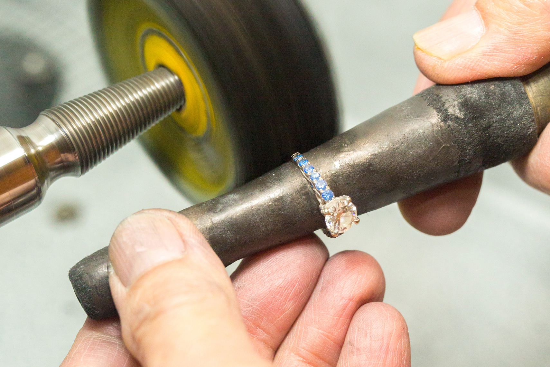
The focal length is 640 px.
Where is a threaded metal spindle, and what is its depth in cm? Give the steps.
Position in the image: (117, 113)
Endpoints: (68, 138), (181, 82)
Size in the image = √((181 − 68)² + (138 − 82)²) = 126 px
Physical size ≈ 3.2 cm
Distance from the camera = focal length × physical size / size in the image = 640 × 3.2 / 126 = 16.3 cm
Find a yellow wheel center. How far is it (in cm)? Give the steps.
Position in the image: (187, 75)
Endpoints: (147, 24), (207, 129)
Size in the image = √((207 − 147)² + (129 − 24)²) = 121 px
Physical size ≈ 3.2 cm
Distance from the camera = focal length × physical size / size in the image = 640 × 3.2 / 121 = 16.9 cm
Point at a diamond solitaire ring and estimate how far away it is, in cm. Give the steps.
Position in the image: (327, 200)
Endpoints: (296, 154), (347, 230)
Size in the image = √((347 − 296)² + (230 − 154)²) = 92 px
Physical size ≈ 2.0 cm
Distance from the camera = focal length × physical size / size in the image = 640 × 2.0 / 92 = 13.9 cm
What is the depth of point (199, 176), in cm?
18.4
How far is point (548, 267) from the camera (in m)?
0.219
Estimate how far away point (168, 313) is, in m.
0.116
